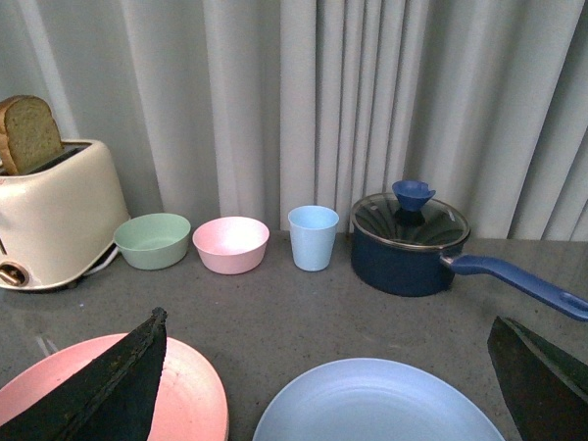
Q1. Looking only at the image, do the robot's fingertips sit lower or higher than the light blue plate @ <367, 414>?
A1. The robot's fingertips are higher in the image.

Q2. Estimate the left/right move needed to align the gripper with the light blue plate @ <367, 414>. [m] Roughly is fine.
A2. Estimate: 0.06 meters right.

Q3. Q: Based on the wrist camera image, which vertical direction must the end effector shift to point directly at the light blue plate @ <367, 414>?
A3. Go down.

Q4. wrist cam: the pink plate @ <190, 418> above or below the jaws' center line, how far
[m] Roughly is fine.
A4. 0.26 meters down relative to the gripper axis.

